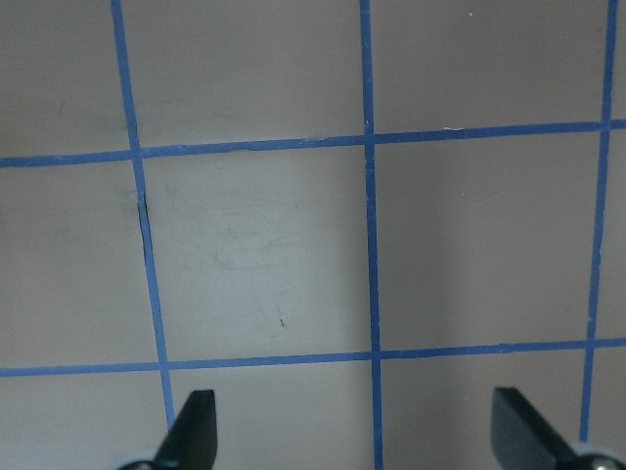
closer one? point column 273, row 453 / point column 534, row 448 point column 534, row 448
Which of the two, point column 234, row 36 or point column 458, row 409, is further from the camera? point column 458, row 409
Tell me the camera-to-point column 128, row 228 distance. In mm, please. 483 mm
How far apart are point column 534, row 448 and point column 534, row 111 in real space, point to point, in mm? 419 mm
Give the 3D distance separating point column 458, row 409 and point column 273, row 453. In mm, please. 223 mm
